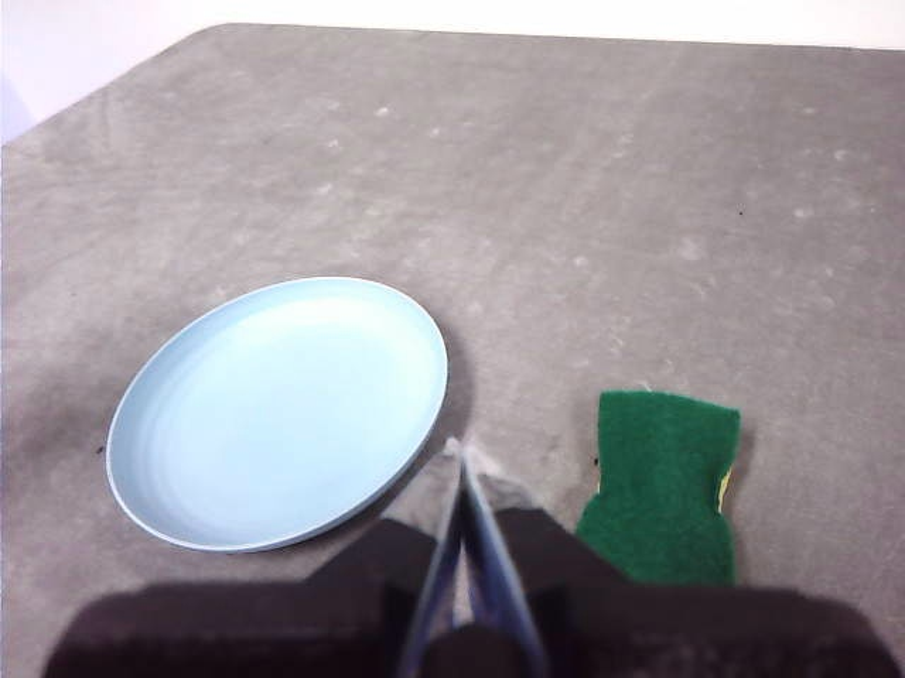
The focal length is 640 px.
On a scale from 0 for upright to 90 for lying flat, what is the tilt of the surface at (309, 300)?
about 53 deg

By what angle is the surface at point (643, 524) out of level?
about 3 deg

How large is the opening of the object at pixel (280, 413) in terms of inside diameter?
about 18.9 cm

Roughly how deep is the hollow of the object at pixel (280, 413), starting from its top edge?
about 2.1 cm

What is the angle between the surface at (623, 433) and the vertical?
about 67 deg

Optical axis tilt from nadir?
about 45 deg

